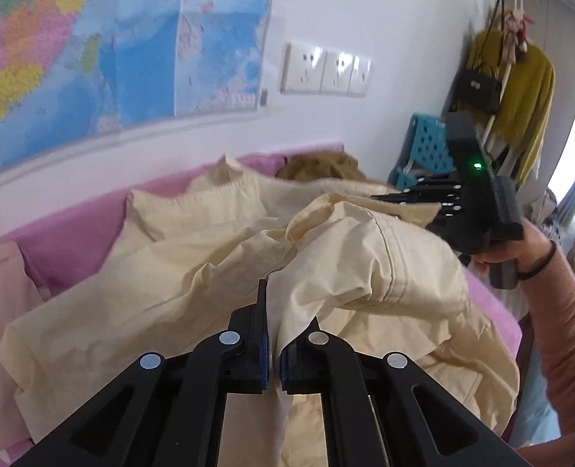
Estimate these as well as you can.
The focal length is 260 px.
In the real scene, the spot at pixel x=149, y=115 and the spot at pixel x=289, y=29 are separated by 254 mm, point to point.
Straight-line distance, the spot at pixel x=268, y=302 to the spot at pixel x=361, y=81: 544 mm.
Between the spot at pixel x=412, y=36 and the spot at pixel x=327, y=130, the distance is 404 mm.
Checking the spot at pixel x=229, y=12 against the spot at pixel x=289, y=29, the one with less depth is the spot at pixel x=229, y=12.
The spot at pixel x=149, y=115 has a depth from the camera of 276 mm.
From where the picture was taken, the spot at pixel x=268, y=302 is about 93 mm away.
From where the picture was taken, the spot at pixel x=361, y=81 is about 469 mm away.
